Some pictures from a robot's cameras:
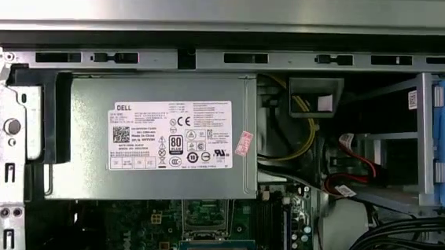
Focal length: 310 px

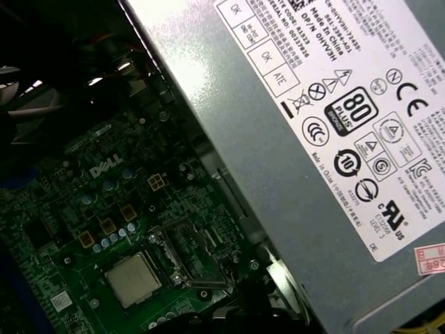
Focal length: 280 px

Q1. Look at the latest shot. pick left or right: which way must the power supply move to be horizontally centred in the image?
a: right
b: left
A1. b

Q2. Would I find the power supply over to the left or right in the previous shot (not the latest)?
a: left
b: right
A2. a

